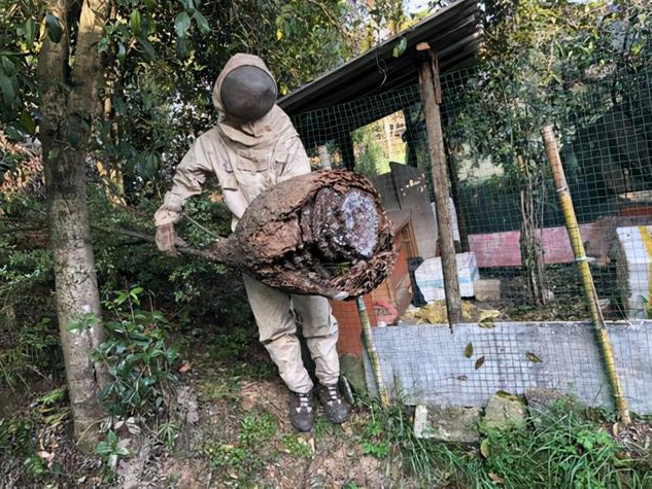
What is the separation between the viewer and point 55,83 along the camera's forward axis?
2090mm

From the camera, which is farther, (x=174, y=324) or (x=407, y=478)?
(x=174, y=324)

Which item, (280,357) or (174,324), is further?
(174,324)

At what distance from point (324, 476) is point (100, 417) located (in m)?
1.36

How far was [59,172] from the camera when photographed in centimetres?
224

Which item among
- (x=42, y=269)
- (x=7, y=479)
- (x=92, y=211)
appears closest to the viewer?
(x=7, y=479)

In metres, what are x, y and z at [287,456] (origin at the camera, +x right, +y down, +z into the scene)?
(-0.23, 1.30, 2.52)

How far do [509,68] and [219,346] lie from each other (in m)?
3.45

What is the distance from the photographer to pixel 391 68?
2831 millimetres

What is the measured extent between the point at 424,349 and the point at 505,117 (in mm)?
2285

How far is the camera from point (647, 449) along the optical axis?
218cm

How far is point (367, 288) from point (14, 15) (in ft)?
7.05

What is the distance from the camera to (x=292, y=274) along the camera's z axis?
1.76m

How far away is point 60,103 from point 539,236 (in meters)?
3.62

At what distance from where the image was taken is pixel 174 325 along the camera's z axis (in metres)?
3.43

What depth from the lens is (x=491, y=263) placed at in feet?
14.2

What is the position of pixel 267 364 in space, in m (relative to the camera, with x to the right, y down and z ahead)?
(-0.46, 0.94, 3.20)

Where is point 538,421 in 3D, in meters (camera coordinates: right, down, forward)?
(1.23, 1.03, 2.39)

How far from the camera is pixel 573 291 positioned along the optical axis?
3.51 m

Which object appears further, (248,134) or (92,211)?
(92,211)

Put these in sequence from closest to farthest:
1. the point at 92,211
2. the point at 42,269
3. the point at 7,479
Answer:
the point at 7,479 → the point at 42,269 → the point at 92,211

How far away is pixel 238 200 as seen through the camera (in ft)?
7.79

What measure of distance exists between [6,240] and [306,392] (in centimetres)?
253
